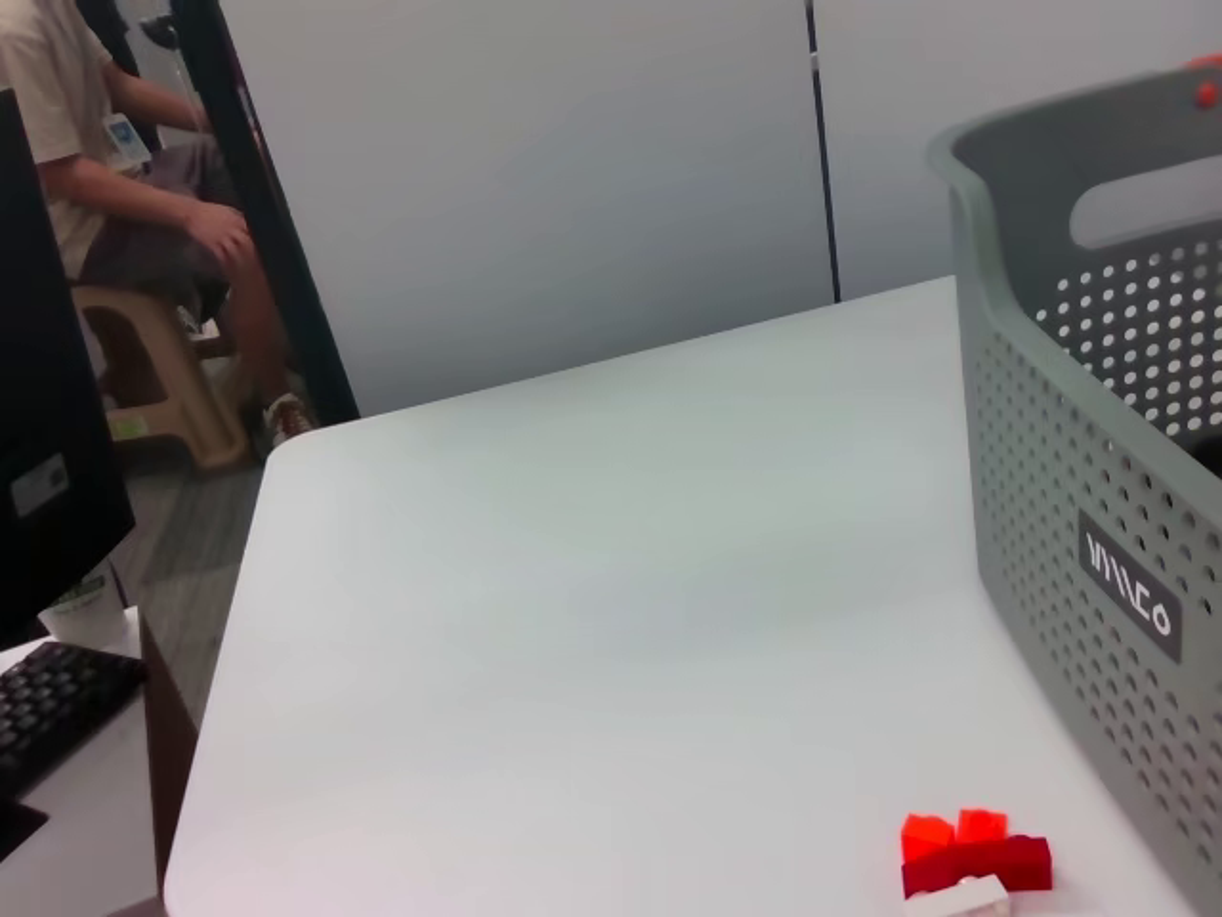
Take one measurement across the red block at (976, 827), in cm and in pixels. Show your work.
Real size ~ 1.6 cm
Edge pixels: (957, 827), (1007, 827)
Size in the image = 1007 - 957 = 50 px
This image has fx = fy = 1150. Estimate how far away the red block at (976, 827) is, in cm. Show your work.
Depth = focal length * real size / size in the image = 1150 * 1.6 / 50 = 36.8 cm
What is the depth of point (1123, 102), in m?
0.449
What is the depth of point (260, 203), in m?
1.160
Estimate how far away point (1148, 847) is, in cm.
38.2
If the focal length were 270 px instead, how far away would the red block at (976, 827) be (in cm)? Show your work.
Depth = focal length * real size / size in the image = 270 * 1.6 / 50 = 8.6 cm
